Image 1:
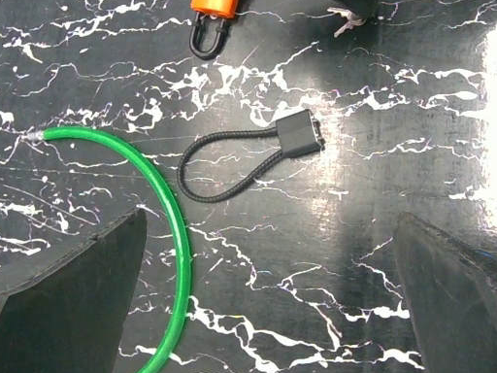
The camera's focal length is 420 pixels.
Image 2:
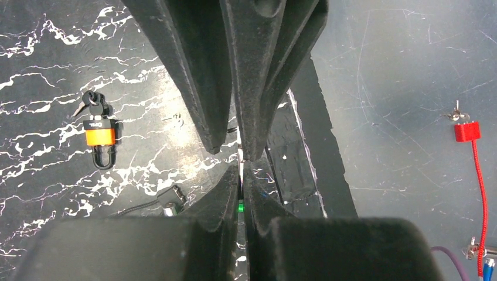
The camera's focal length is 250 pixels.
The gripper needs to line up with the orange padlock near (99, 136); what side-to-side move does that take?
22.9 centimeters left
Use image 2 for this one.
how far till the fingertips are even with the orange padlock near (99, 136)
18.4 centimeters
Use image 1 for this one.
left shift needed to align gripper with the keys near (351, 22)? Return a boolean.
false
